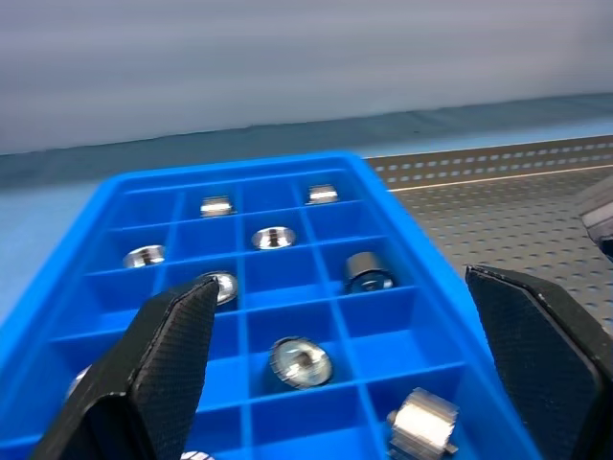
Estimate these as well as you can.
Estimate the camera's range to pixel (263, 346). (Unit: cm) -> 21.8 cm.
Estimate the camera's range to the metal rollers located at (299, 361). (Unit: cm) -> 19.0 cm.
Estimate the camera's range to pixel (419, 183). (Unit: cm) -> 42.7 cm.
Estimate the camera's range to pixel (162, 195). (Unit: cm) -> 33.2 cm.
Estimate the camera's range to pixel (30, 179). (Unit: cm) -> 46.7 cm.
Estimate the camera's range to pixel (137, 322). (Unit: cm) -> 7.3 cm.
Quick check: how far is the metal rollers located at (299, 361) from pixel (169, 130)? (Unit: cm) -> 50.5 cm.
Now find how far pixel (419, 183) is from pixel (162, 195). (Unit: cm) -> 27.4 cm.
